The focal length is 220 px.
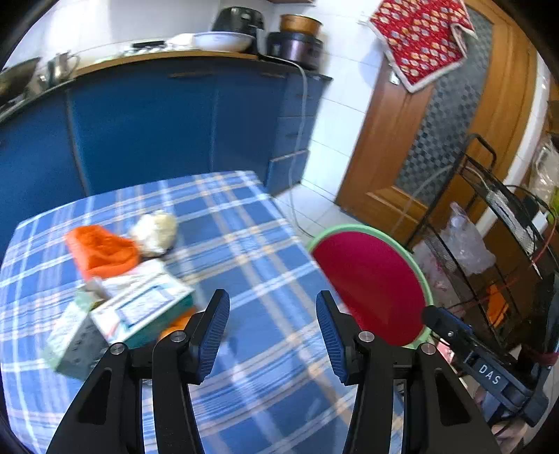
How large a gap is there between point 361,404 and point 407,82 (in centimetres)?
116.2

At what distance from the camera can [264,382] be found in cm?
16.5

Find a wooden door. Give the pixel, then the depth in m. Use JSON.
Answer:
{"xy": [419, 140], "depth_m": 0.834}

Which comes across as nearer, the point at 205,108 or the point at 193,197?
the point at 193,197

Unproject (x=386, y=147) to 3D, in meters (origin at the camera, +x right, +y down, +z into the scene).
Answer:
(0.595, -0.486, 0.958)

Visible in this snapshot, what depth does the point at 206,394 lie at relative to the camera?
14.8cm

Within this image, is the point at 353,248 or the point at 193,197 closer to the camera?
the point at 193,197

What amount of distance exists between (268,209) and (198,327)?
0.893 ft

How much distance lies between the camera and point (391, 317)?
388 millimetres

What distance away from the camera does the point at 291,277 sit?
25.4 centimetres

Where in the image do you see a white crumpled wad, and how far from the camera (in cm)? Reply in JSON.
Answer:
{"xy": [155, 229], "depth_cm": 21.6}

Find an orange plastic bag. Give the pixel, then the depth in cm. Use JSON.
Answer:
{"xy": [101, 251], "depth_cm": 16.9}

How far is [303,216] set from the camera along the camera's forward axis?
125.6 centimetres

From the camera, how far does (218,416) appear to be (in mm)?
134

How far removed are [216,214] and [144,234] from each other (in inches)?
4.84

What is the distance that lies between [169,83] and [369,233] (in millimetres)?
637

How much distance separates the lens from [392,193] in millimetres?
1079

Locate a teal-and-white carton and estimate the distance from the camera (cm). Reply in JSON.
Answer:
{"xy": [140, 311], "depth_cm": 14.3}

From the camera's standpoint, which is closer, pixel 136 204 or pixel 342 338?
pixel 342 338

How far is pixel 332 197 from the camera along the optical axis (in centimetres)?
141.1

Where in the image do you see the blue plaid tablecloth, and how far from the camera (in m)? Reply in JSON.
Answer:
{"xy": [252, 265], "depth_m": 0.258}

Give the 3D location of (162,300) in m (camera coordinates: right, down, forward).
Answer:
(-0.094, 0.052, 0.160)
